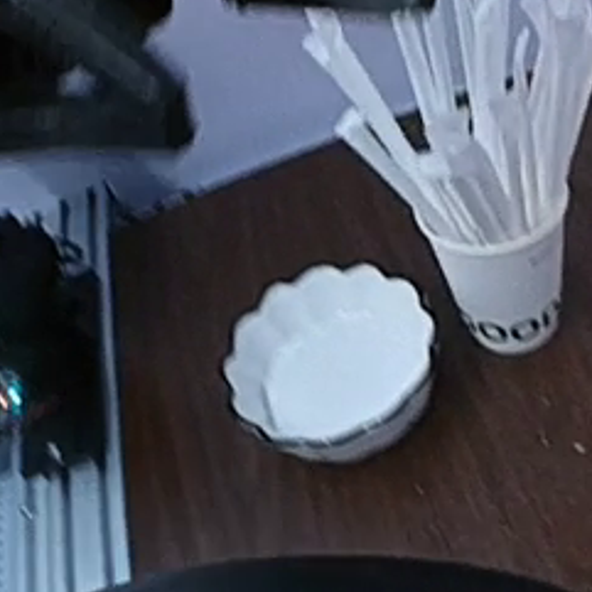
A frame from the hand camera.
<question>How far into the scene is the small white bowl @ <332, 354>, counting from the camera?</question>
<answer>about 54.8 centimetres</answer>
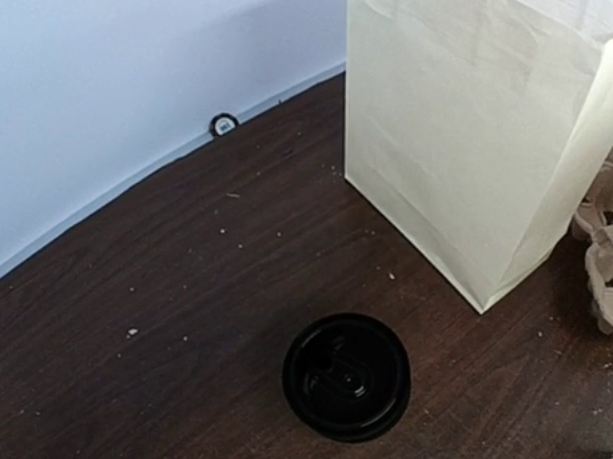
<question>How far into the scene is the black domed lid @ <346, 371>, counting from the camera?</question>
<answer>about 32.0 centimetres</answer>
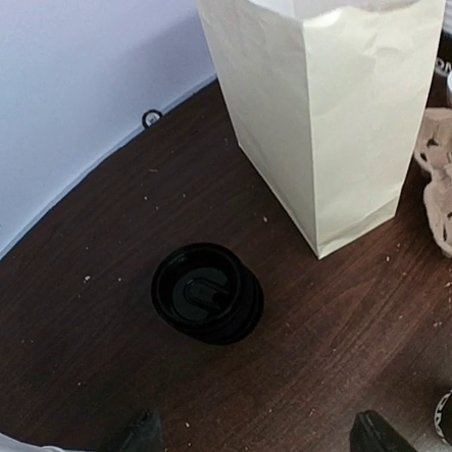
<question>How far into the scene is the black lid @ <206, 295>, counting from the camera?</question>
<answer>about 32.1 centimetres</answer>
